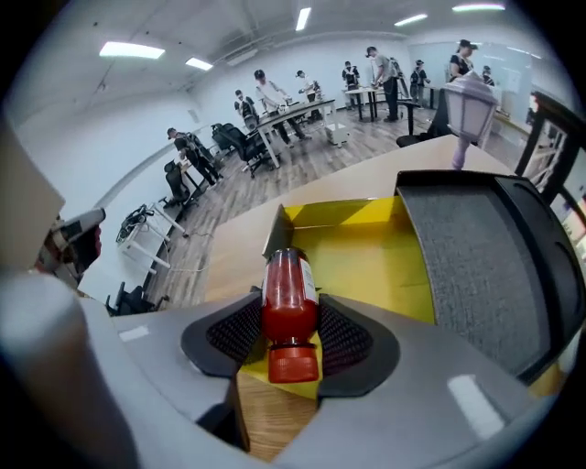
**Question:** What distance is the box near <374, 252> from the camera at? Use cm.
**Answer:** 15.9 cm

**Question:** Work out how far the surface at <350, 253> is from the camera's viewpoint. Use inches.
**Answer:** 6.8 in

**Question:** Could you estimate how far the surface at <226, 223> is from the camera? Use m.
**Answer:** 0.319 m

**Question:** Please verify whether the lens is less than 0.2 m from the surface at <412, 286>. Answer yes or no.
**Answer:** yes

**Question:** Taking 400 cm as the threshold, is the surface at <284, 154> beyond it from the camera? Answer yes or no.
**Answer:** no

